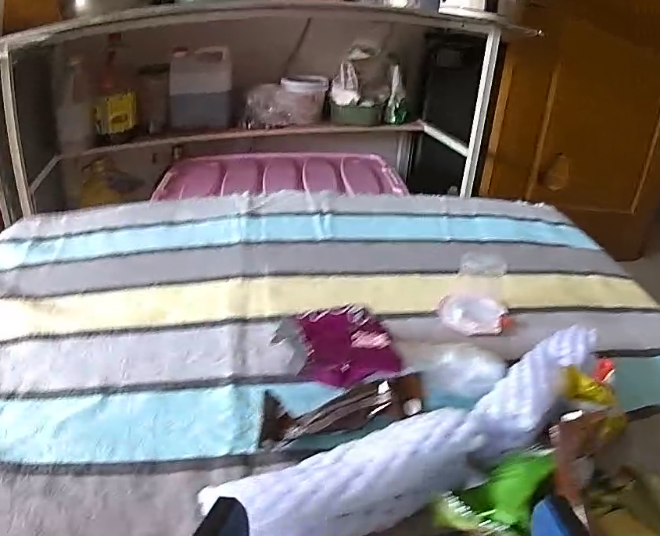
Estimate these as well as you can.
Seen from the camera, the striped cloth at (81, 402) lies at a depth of 223mm.
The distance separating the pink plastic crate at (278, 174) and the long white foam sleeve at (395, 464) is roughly 971mm.
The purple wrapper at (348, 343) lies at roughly 217mm from the camera.
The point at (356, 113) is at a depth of 1241mm.
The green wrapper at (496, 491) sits 157mm from the camera.
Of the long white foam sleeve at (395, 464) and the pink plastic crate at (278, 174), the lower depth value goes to the long white foam sleeve.
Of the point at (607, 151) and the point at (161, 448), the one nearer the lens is the point at (161, 448).
